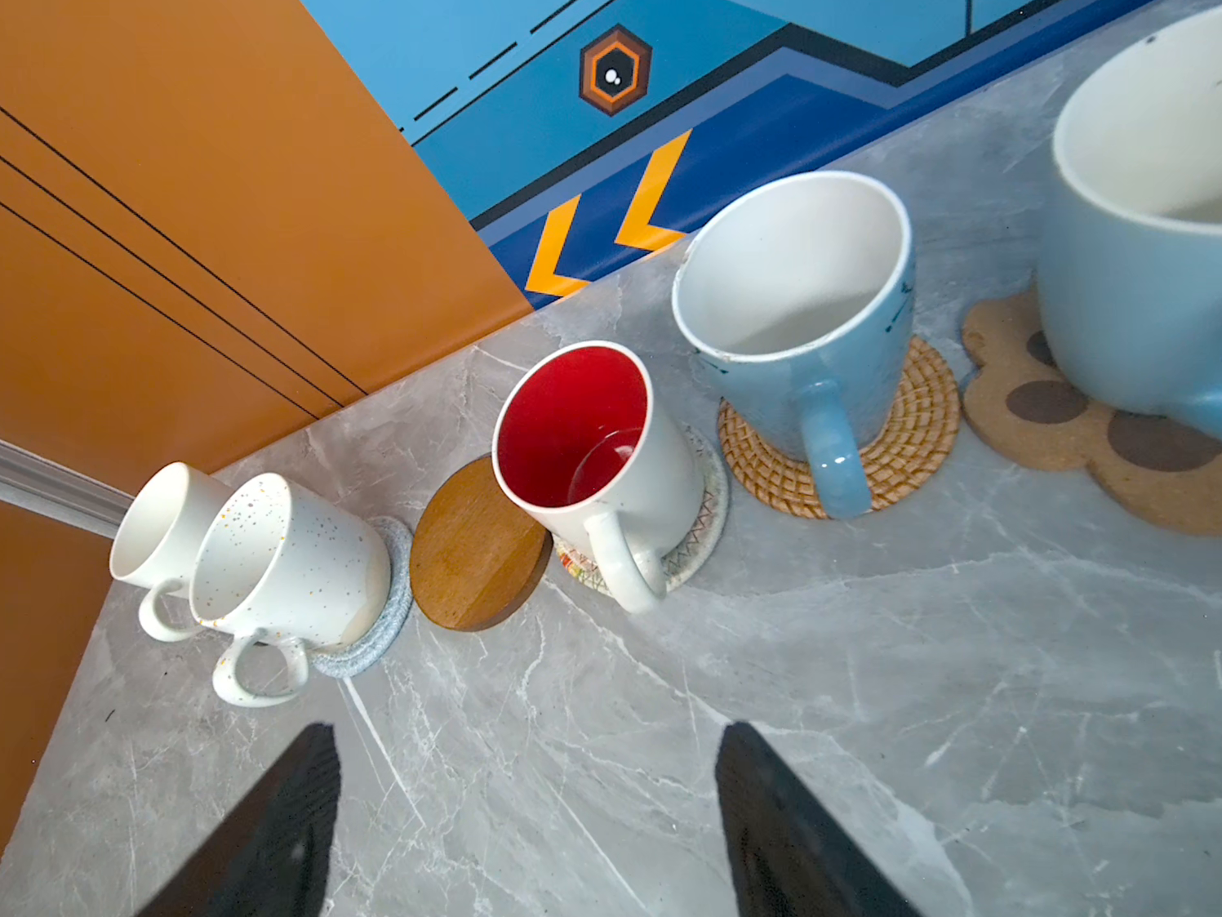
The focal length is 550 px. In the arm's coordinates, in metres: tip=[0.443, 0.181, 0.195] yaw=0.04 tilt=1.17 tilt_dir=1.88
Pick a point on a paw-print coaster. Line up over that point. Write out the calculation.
Paw-print coaster: pixel (1187, 482)
Where the gripper would land: (771, 808)
Error right in the image ≈ 0.167 m
Error up in the image ≈ 0.085 m
Image right, in the arm's axes = (cos(yaw), sin(yaw)) = (cos(0.04), sin(0.04)) = (0.999, 0.040)
Image up, in the arm's axes = (-sin(yaw), cos(yaw)) = (-0.040, 0.999)
Move = error right × image right + error up × image up = 0.167 × (0.999, 0.040) + 0.085 × (-0.040, 0.999) = (0.163, 0.092) m
New position = tip + move = (0.443, 0.181) + (0.163, 0.092) = (0.606, 0.273) m
Length of the move = √(0.163² + 0.092²) = 0.187 m
Already lined up (within 0.02 m)? 0.187 ≥ 0.02, so no
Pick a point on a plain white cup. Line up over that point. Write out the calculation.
Plain white cup: pixel (289, 587)
Where the gripper would land: (771, 808)
Error right in the image ≈ -0.219 m
Error up in the image ≈ 0.105 m
Image right, in the arm's axes = (cos(yaw), sin(yaw)) = (cos(0.04), sin(0.04)) = (0.999, 0.040)
Image up, in the arm's axes = (-sin(yaw), cos(yaw)) = (-0.040, 0.999)
Move = error right × image right + error up × image up = -0.219 × (0.999, 0.040) + 0.105 × (-0.040, 0.999) = (-0.223, 0.096) m
New position = tip + move = (0.443, 0.181) + (-0.223, 0.096) = (0.220, 0.277) m
Length of the move = √((-0.223)² + 0.096²) = 0.243 m
Already lined up (within 0.02 m)? 0.243 ≥ 0.02, so no
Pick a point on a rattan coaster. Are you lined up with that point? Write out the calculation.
Rattan coaster: pixel (915, 441)
Where the gripper would land: (771, 808)
Error right in the image ≈ 0.098 m
Error up in the image ≈ 0.129 m
Image right, in the arm's axes = (cos(yaw), sin(yaw)) = (cos(0.04), sin(0.04)) = (0.999, 0.040)
Image up, in the arm's axes = (-sin(yaw), cos(yaw)) = (-0.040, 0.999)
Move = error right × image right + error up × image up = 0.098 × (0.999, 0.040) + 0.129 × (-0.040, 0.999) = (0.093, 0.133) m
New position = tip + move = (0.443, 0.181) + (0.093, 0.133) = (0.536, 0.314) m
Length of the move = √(0.093² + 0.133²) = 0.162 m
Lined up (within 0.02 m)? 0.162 ≥ 0.02, so no
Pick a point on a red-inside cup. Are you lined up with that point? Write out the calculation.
Red-inside cup: pixel (572, 420)
Where the gripper would land: (771, 808)
Error right in the image ≈ -0.051 m
Error up in the image ≈ 0.169 m
Image right, in the arm's axes = (cos(yaw), sin(yaw)) = (cos(0.04), sin(0.04)) = (0.999, 0.040)
Image up, in the arm's axes = (-sin(yaw), cos(yaw)) = (-0.040, 0.999)
Move = error right × image right + error up × image up = -0.051 × (0.999, 0.040) + 0.169 × (-0.040, 0.999) = (-0.058, 0.167) m
New position = tip + move = (0.443, 0.181) + (-0.058, 0.167) = (0.385, 0.348) m
Length of the move = √((-0.058)² + 0.167²) = 0.177 m
Lined up (within 0.02 m)? 0.177 ≥ 0.02, so no
